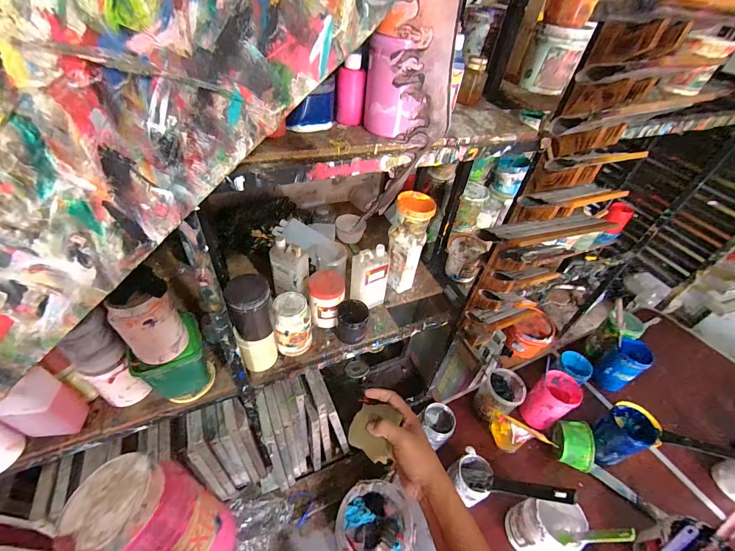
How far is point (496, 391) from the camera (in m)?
0.824
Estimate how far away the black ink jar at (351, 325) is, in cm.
92.9
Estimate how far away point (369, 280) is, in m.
0.933
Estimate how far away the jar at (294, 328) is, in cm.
85.2
